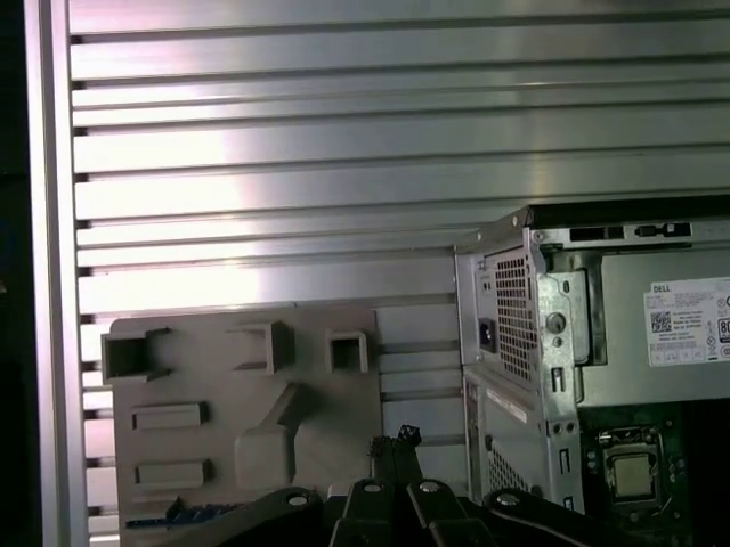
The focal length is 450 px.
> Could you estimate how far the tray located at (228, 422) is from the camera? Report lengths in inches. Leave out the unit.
14.4
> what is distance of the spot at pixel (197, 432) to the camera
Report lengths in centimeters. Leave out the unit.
36.5
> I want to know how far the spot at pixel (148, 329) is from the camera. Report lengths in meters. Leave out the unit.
0.341
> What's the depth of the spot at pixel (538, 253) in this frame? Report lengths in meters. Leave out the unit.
0.215
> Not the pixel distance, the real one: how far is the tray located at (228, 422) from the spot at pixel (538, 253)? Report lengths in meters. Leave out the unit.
0.277
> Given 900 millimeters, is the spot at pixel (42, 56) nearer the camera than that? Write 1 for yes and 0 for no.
1
